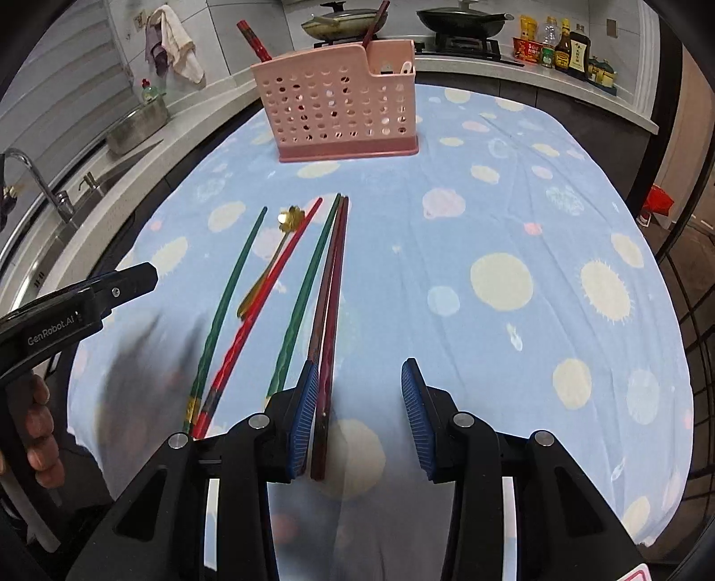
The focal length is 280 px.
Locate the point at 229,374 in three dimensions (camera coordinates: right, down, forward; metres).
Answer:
(-0.090, 0.051, 0.172)

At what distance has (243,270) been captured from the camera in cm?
22.5

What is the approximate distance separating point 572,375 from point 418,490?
12.1cm

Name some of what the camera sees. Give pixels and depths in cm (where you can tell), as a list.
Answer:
- red chopstick (254, 308): 19.9 cm
- cloth-covered worktop (514, 188): 24.2 cm
- dark red chopsticks (333, 286): 20.1 cm
- gold spoon (273, 259): 22.7 cm
- stove (455, 42)
- pink perforated utensil holder (339, 107): 25.5 cm

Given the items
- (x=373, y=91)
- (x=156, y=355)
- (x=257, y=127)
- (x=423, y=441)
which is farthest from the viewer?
(x=257, y=127)

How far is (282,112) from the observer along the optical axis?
26.7cm

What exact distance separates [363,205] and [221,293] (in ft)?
0.491

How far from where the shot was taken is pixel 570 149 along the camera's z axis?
29.7cm

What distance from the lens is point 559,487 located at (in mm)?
48

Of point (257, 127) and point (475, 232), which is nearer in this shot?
point (475, 232)

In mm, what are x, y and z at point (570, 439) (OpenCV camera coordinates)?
(129, 85, 115)

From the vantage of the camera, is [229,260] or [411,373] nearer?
[411,373]

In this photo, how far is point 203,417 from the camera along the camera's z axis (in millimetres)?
155

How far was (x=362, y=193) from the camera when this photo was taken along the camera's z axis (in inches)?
10.24

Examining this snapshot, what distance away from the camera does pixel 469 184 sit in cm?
25.1

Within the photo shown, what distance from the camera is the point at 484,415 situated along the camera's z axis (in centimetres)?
13.7

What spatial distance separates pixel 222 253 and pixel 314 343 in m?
0.143

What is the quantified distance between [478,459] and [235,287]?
213mm
